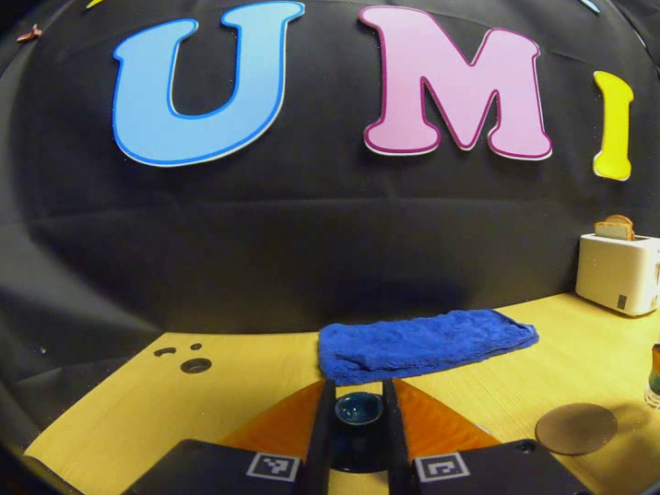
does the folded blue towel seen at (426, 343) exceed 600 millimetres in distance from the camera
Nope.
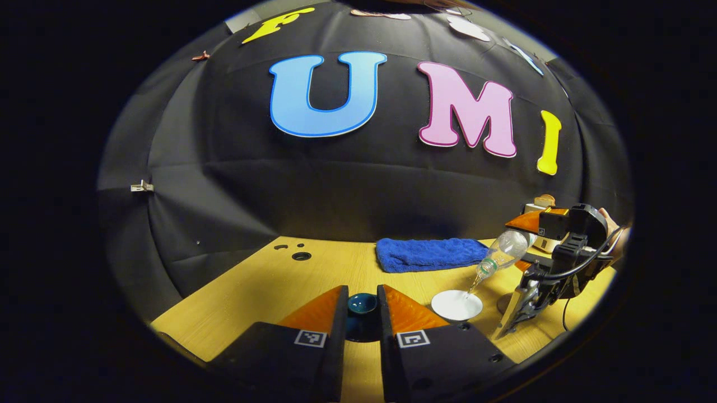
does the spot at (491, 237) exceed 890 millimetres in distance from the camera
Nope.
